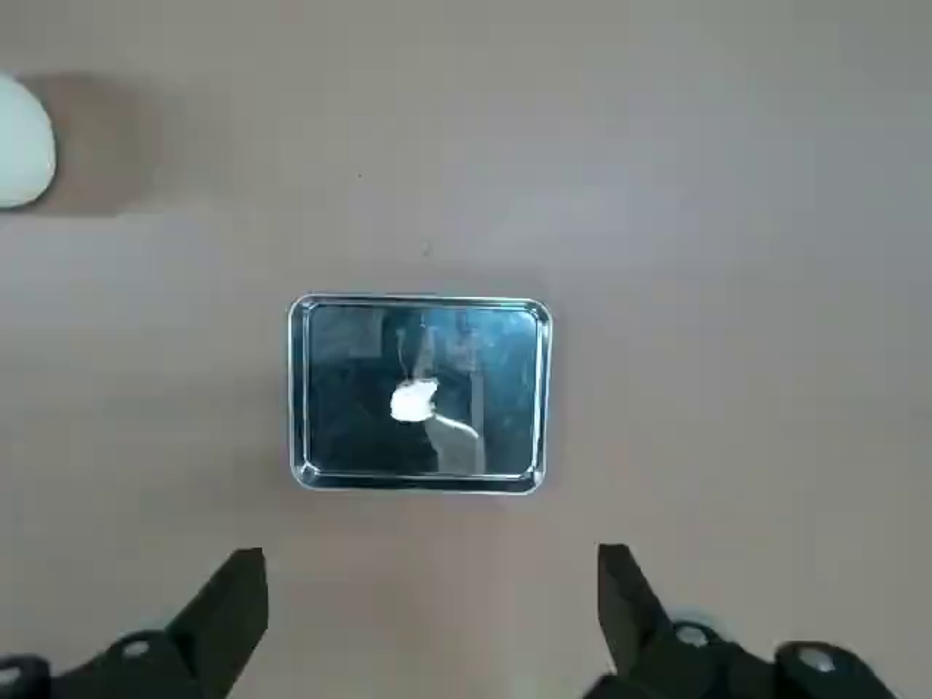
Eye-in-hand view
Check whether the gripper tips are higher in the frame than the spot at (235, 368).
no
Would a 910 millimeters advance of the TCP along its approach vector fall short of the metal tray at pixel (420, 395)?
no
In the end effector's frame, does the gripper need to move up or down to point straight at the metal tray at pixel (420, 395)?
down
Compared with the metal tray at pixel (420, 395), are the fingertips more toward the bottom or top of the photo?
bottom
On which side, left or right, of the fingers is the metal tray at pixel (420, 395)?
left
